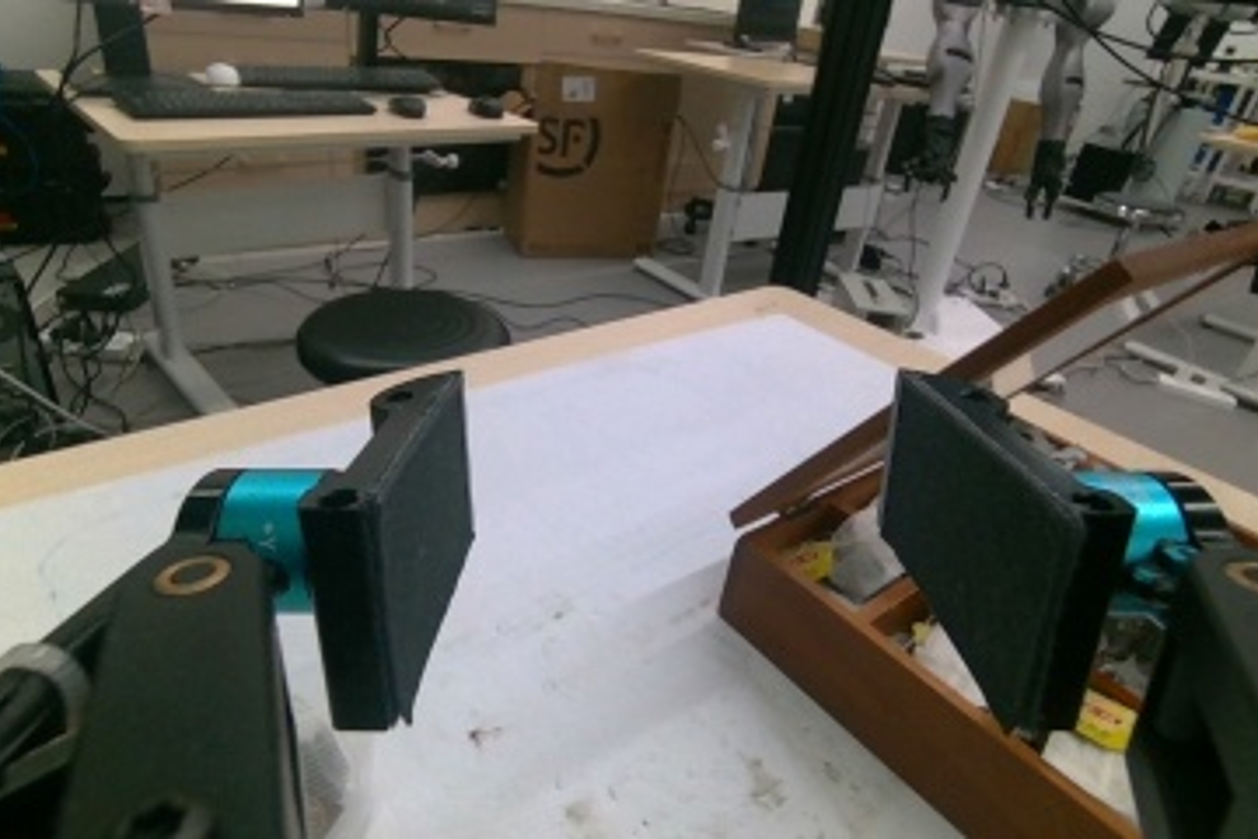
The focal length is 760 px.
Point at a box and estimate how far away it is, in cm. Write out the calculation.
Pixel: (588, 169)
Edge pixels: (581, 252), (601, 68)
Size in the image = √((601 − 581)² + (252 − 68)²) = 185 px
Actual size ≈ 61.2 cm
Distance from the camera = focal length × actual size / size in the image = 760 × 61.2 / 185 = 251.4 cm
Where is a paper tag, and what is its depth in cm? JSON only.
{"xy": [578, 85], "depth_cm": 244.3}
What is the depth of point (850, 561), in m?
0.353
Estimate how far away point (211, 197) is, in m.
1.655
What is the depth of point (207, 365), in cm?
183.2
